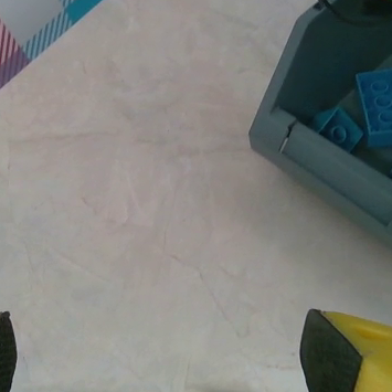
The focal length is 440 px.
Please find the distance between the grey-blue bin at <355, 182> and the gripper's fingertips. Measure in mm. roughly 236 millimeters
